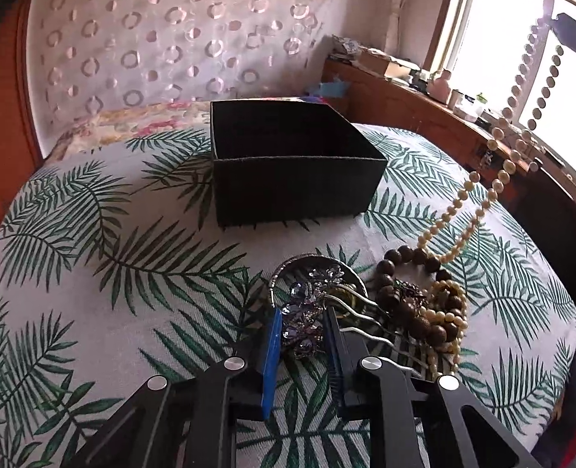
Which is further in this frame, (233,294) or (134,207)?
(134,207)

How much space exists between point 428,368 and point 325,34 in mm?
2359

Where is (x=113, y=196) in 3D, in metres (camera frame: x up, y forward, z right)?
(0.037, 0.193, -0.161)

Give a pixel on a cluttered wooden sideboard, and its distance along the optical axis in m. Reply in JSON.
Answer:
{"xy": [428, 106], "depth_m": 1.168}

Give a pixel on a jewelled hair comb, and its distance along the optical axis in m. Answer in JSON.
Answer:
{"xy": [307, 292], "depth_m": 0.143}

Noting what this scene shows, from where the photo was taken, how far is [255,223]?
0.19 meters

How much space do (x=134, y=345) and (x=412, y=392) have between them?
0.14 m

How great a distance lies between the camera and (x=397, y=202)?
9.53 inches

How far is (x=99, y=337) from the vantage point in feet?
0.36

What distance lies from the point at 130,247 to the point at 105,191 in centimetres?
8.8

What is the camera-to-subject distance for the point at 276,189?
0.17 m

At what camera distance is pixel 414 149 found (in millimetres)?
368

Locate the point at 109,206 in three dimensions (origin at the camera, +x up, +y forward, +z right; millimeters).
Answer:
(27, 183, -157)

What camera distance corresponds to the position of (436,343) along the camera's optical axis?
0.12 meters

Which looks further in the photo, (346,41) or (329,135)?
(346,41)

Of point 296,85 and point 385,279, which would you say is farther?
point 296,85

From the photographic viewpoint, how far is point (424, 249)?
0.596 ft

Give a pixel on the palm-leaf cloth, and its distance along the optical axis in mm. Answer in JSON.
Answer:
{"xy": [138, 260], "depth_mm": 152}

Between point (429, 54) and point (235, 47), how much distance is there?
1458 mm

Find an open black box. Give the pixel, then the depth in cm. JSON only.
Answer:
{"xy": [294, 177], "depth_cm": 16.7}

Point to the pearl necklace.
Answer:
(510, 115)

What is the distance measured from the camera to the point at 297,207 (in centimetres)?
18.9
